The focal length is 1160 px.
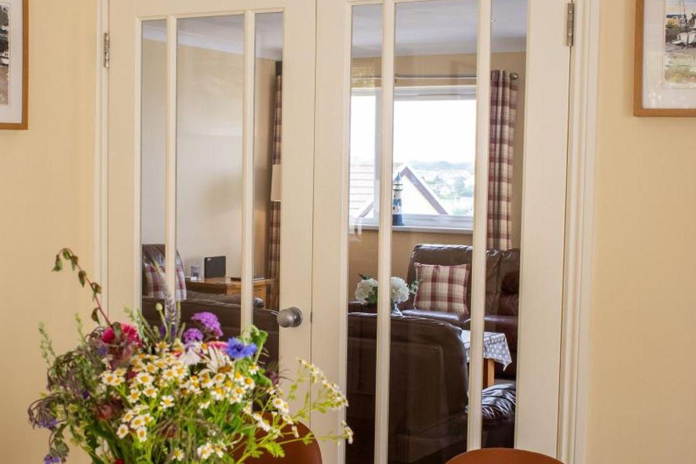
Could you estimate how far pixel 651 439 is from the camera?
313 centimetres

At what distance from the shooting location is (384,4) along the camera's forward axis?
349 centimetres

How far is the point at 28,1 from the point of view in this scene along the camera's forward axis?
3.67 metres

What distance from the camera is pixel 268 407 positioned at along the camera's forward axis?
1.63 meters

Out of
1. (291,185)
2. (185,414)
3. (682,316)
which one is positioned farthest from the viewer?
(291,185)

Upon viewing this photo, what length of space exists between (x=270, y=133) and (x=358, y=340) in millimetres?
720

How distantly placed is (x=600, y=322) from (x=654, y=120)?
22.1 inches

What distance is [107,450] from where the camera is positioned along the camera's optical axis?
1.59 metres

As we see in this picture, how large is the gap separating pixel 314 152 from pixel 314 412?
0.81 m

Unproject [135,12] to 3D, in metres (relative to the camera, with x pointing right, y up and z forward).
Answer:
(-0.71, 0.74, 3.91)

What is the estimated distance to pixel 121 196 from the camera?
393 centimetres

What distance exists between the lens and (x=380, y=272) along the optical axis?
3502 millimetres

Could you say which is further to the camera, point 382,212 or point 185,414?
point 382,212

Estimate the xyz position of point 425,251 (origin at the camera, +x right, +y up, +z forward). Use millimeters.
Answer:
(230, -57, 3442)

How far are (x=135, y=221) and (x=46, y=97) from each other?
19.8 inches

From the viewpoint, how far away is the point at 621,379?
10.4 feet

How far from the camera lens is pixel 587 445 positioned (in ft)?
10.5

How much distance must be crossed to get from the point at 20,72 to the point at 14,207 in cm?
42

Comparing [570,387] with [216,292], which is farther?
[216,292]

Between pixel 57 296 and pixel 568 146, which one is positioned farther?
pixel 57 296

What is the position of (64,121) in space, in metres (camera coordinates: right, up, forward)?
(-0.95, 0.37, 3.87)

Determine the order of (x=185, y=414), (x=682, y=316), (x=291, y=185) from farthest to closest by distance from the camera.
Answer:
(x=291, y=185), (x=682, y=316), (x=185, y=414)

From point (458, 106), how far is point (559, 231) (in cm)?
48
